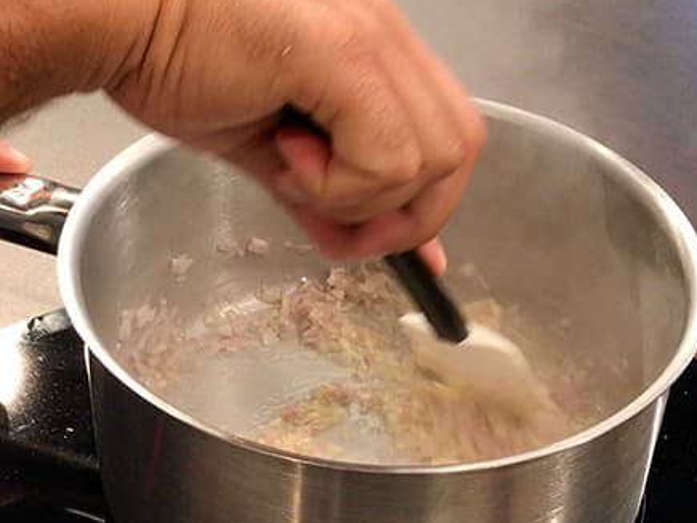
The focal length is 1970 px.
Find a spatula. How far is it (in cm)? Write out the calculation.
Position in the image: (463, 344)
Edge pixels: (385, 259), (540, 409)
Span in the image = sqrt((540 - 385)^2 + (409 - 259)^2) = 216 px
Real span: about 7.4 cm
Depth = focal length * real span / span in the image = 1970 * 7.4 / 216 = 67.5 cm
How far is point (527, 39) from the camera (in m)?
0.92
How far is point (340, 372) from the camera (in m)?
0.72
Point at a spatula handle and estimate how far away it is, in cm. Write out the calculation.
Position in the image: (428, 295)
Edge pixels: (398, 254), (462, 340)
Span in the image = sqrt((462 - 398)^2 + (340 - 254)^2) = 107 px
Real span: about 3.3 cm
Depth = focal length * real span / span in the image = 1970 * 3.3 / 107 = 60.8 cm
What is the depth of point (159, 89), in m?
0.51
